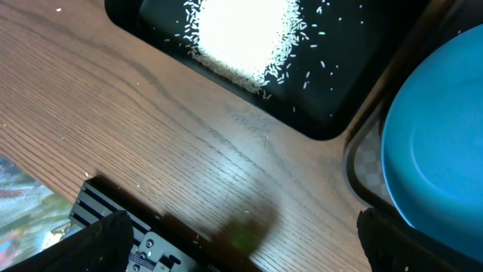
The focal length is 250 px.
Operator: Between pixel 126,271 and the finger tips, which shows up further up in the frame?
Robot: the finger tips
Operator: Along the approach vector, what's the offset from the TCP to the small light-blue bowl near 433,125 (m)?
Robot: 0.146 m
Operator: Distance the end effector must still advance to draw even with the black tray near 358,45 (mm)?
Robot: 184 mm
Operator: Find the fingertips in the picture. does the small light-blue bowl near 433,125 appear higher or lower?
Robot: higher
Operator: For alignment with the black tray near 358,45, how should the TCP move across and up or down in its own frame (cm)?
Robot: right by 11.3 cm; up by 4.7 cm
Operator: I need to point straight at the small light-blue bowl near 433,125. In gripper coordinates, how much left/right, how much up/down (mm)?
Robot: right by 185 mm; down by 22 mm
